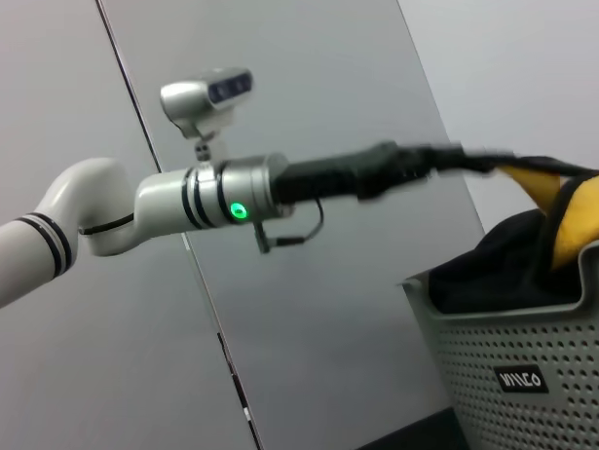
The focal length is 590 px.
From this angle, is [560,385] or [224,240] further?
[224,240]

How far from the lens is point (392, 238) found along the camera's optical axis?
0.76 m

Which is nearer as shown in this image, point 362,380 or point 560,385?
point 560,385

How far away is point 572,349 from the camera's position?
0.39 meters

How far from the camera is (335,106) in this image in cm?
76.9

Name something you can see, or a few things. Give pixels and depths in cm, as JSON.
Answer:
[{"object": "box", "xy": [557, 340], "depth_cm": 40.1}, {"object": "towel", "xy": [578, 224], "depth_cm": 38.0}]

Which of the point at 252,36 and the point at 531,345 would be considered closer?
the point at 531,345

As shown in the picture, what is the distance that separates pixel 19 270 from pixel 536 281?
362 millimetres

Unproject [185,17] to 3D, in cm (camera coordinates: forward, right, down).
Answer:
(73.3, -14.0, -25.7)

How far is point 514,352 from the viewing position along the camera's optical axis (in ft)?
1.47

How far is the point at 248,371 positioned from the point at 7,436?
0.26 metres

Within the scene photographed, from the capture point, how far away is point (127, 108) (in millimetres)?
696

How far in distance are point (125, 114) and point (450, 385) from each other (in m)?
0.47

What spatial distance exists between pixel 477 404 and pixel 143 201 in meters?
0.34

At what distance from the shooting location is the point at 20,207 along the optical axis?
2.129ft

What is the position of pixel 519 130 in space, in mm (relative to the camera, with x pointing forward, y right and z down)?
(697, 259, -112)

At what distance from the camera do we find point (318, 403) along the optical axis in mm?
702

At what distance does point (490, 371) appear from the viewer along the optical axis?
19.07 inches
